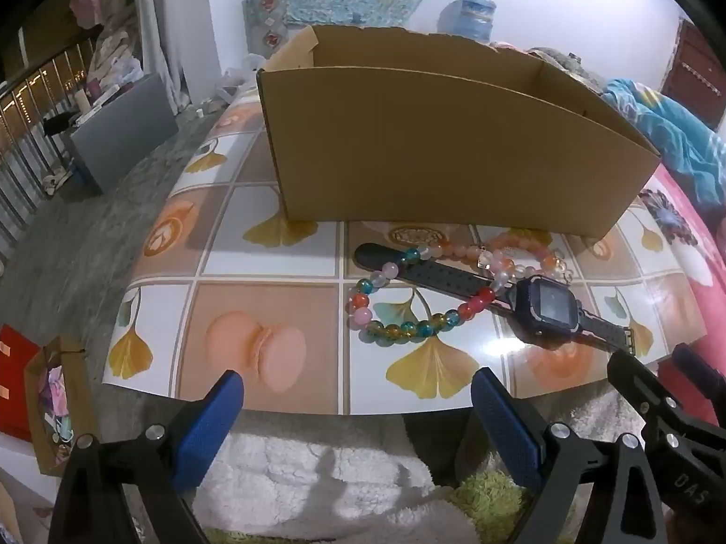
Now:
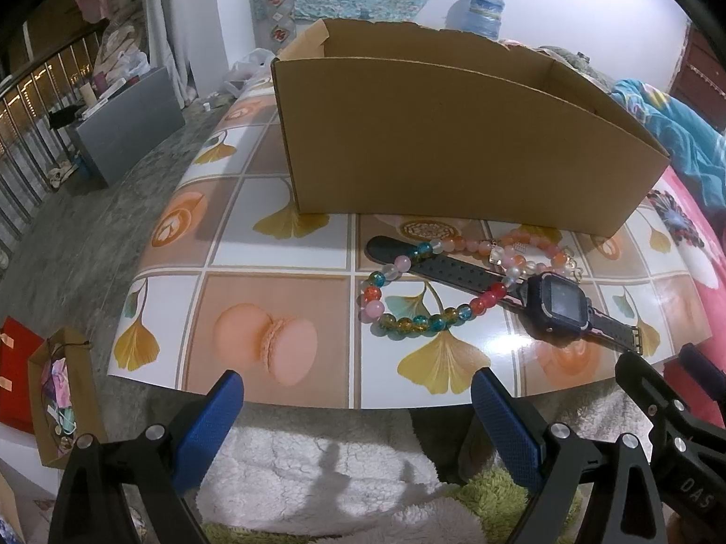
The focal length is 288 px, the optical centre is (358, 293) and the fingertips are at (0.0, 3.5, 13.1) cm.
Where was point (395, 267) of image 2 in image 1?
[382, 273]
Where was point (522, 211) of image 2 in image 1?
[511, 216]
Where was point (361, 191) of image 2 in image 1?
[349, 198]
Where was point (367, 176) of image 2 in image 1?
[354, 184]
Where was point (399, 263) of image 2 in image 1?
[387, 270]
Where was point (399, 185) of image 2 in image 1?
[386, 192]
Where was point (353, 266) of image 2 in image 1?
[341, 273]
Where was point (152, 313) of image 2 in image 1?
[145, 322]
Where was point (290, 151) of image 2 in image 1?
[277, 160]
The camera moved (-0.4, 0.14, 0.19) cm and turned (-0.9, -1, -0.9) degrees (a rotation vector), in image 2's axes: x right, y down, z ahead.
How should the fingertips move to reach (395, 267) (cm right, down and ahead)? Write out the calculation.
Match in image 1: (382, 273)
Lens distortion: small
Corrected for the turn = (382, 273) rotated by (0.9, 1, 0.9) degrees = (387, 269)
Shift in x = 387 - 395 = -8 px, too small to triangulate
Depth by eye ≈ 17.0 cm
Right of the camera = (x - centre x) × depth / focal length = (395 - 358) × 17.0 / 288 = 2.2 cm
Down from the camera = (y - centre y) × depth / focal length = (267 - 293) × 17.0 / 288 = -1.5 cm
Offset = (right, down, depth) - fingertips = (2.2, -1.5, 17.0) - (0.0, 3.5, 13.1) = (2.2, -5.0, 3.9) cm
Between the fingers? no
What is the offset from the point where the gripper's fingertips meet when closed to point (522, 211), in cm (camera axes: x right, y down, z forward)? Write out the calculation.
Match in image 1: (511, 216)
Lens distortion: too large to triangulate
Depth by eye ≈ 18.9 cm
Right of the camera ≈ 12.6 cm
Down from the camera ≈ -6.3 cm
Offset = (right, down, depth) - fingertips = (12.6, -6.3, 18.9) - (0.0, 3.5, 13.1) = (12.6, -9.8, 5.8) cm
Between the fingers? no
